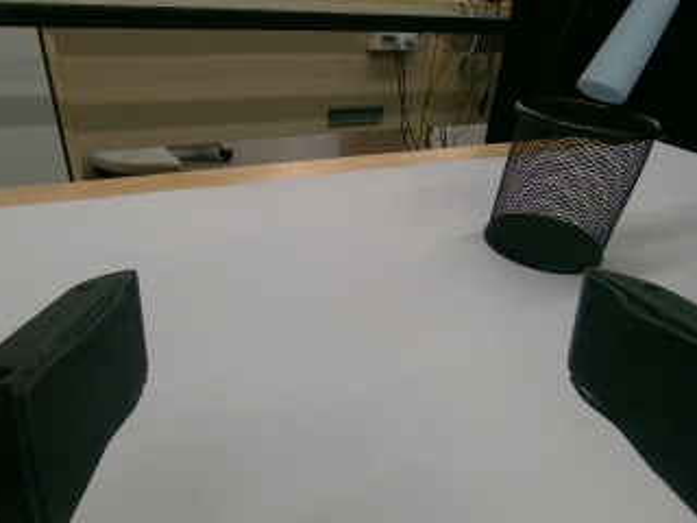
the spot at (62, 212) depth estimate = 338 mm
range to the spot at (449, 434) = 205 mm
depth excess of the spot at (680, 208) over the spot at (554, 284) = 139 mm
